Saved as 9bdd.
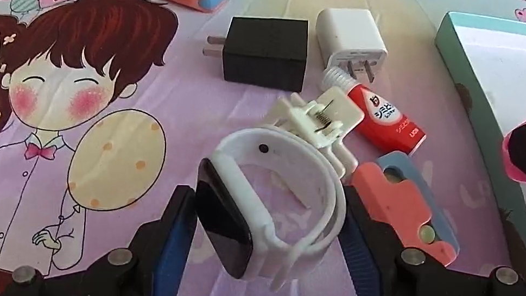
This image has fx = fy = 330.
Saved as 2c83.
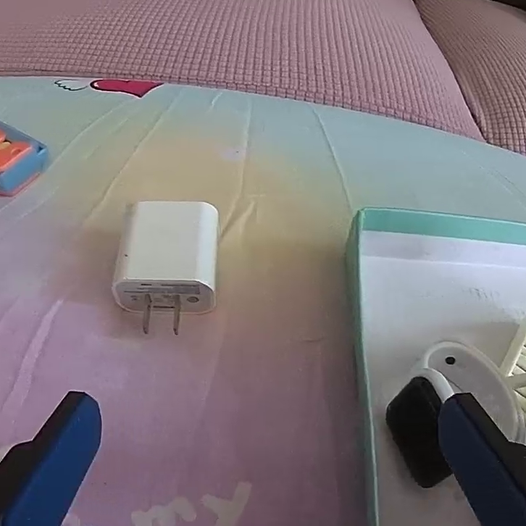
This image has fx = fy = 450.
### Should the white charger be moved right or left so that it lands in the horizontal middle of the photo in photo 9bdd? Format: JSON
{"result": "left"}

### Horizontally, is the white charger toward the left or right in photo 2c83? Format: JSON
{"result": "left"}

